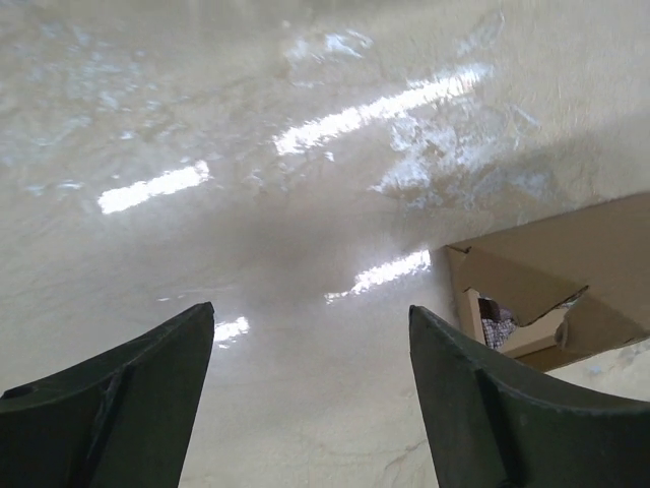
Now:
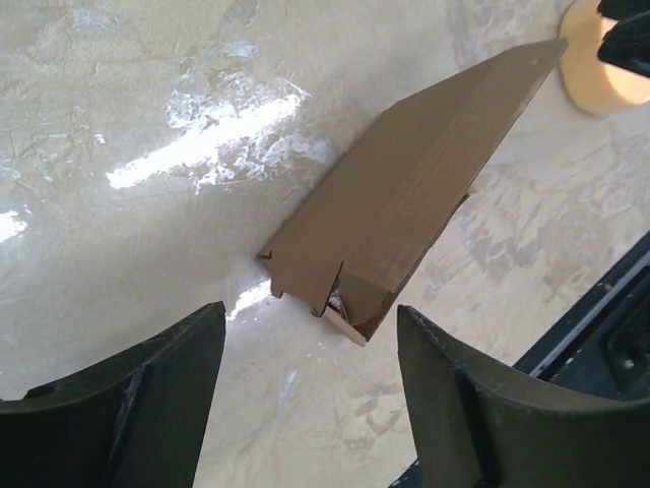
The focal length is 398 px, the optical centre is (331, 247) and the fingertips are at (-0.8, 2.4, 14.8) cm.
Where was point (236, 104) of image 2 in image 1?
[458, 130]
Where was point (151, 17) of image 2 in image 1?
[395, 40]
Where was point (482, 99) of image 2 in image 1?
out of view
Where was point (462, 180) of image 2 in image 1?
out of view
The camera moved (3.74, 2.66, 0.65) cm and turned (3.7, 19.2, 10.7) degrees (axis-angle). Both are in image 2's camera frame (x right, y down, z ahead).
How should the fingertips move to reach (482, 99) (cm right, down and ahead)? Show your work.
In image 1: out of view, so can't triangulate
Estimated depth ≈ 16.0 cm
Right of the camera = (x − centre x) × depth / focal length = (482 − 331) × 16.0 / 398 = 6.1 cm
Down from the camera = (y − centre y) × depth / focal length = (99 − 247) × 16.0 / 398 = -5.9 cm
Offset = (right, down, depth) − fingertips = (6.1, -5.9, 16.0) − (-0.8, 2.4, 14.8) = (6.9, -8.3, 1.2) cm
Between the fingers? no
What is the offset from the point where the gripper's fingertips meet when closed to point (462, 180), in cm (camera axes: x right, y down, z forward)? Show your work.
In image 1: out of view, so can't triangulate
Estimated depth ≈ 13.7 cm
Right of the camera = (x − centre x) × depth / focal length = (462 − 331) × 13.7 / 398 = 4.5 cm
Down from the camera = (y − centre y) × depth / focal length = (180 − 247) × 13.7 / 398 = -2.3 cm
Offset = (right, down, depth) − fingertips = (4.5, -2.3, 13.7) − (-0.8, 2.4, 14.8) = (5.3, -4.7, -1.1) cm
Between the fingers? no
